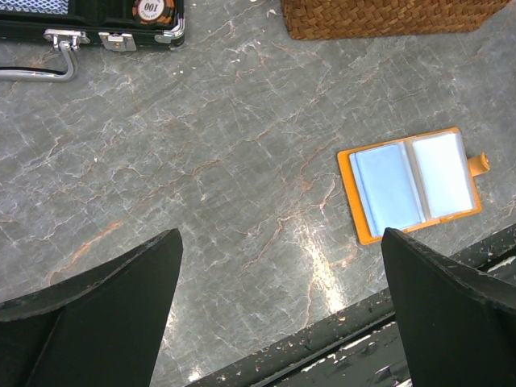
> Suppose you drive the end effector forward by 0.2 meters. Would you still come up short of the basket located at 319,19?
Yes.
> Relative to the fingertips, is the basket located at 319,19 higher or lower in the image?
Higher.
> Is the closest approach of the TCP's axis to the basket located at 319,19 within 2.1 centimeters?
No.
